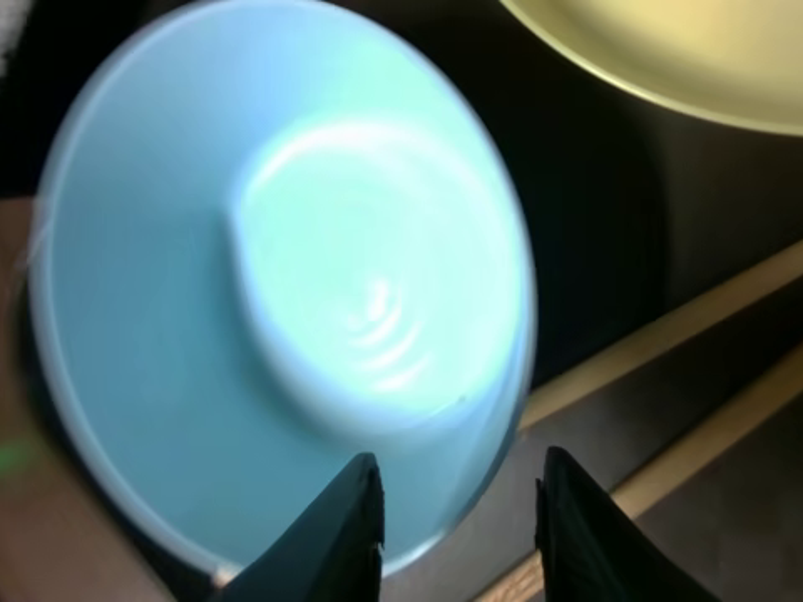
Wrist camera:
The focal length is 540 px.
<question>How far in front of the tool tip does the chopsticks @ (790, 372) sit along the approach axis, ignoring sideways offset in centimeters?</question>
<answer>3.1 cm</answer>
<question>Need to align with the bowl @ (280, 285): what's my horizontal and vertical correction in centimeters?</question>
<answer>left 5.0 cm and up 0.9 cm</answer>
<question>I'm the arm. In my wrist camera, how far is the chopsticks @ (790, 372) above or below where I'm pointing in centimeters?</question>
<answer>up 0.6 cm</answer>
<question>How far must the arm move sideways so the gripper is aligned with the chopsticks @ (790, 372) in centimeters?</question>
<answer>right 7.6 cm</answer>
<question>How far ahead along the tool axis is the bowl @ (280, 285) from the TCP in centimeters?</question>
<answer>7.4 cm</answer>
